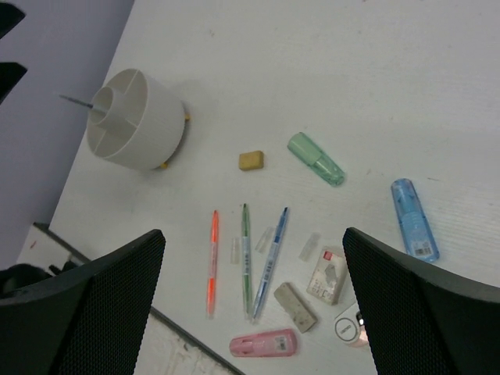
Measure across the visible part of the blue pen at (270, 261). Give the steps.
Physical span ~ 14.3 cm
Endpoints: (253, 321), (287, 207)
Span in the image = sqrt((287 - 253)**2 + (321 - 207)**2) = 119 px
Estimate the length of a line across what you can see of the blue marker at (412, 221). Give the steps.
Physical span ~ 2.4 cm
Endpoints: (400, 226), (425, 217)
Span in the image = sqrt((425 - 400)**2 + (226 - 217)**2) = 27 px
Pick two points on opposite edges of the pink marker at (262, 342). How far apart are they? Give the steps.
Physical span ~ 2.4 cm
Endpoints: (262, 333), (264, 356)
Span in the image = sqrt((264 - 262)**2 + (356 - 333)**2) = 23 px
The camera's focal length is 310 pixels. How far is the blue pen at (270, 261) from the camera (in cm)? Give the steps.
Depth = focal length * physical span / span in the image = 310 * 14.3 / 119 = 37.3 cm
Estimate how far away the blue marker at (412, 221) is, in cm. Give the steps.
Depth = focal length * physical span / span in the image = 310 * 2.4 / 27 = 27.6 cm
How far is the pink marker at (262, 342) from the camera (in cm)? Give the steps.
Depth = focal length * physical span / span in the image = 310 * 2.4 / 23 = 32.3 cm
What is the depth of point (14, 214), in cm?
66.7
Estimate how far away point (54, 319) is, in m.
0.07
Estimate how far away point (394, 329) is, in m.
0.10
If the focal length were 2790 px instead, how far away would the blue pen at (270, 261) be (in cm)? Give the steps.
Depth = focal length * physical span / span in the image = 2790 * 14.3 / 119 = 335.3 cm
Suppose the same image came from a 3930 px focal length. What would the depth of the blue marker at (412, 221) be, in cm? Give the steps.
Depth = focal length * physical span / span in the image = 3930 * 2.4 / 27 = 349.3 cm
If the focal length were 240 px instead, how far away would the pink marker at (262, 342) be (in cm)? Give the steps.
Depth = focal length * physical span / span in the image = 240 * 2.4 / 23 = 25.0 cm
